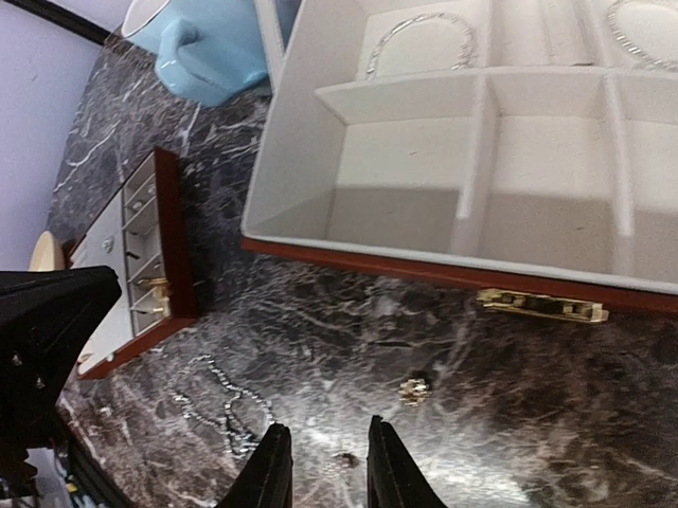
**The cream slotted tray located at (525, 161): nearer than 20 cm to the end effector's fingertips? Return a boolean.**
True

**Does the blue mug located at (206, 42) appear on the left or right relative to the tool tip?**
left

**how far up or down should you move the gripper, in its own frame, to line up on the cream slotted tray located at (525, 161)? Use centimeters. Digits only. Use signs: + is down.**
-6.4

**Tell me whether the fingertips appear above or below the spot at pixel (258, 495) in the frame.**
Above

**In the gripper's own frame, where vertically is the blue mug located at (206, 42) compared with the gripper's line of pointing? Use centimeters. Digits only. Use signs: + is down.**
-11.9

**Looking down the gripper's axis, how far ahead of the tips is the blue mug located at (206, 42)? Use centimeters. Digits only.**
13.4

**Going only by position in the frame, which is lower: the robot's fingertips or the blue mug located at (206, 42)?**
The robot's fingertips

